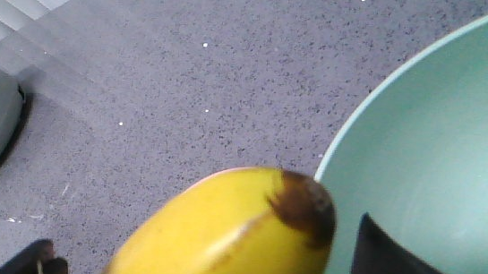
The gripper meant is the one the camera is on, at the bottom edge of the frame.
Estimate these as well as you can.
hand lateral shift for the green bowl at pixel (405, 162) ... right 100 mm
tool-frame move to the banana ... right 3 mm, up 22 mm, back 28 mm
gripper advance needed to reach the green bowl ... 109 mm
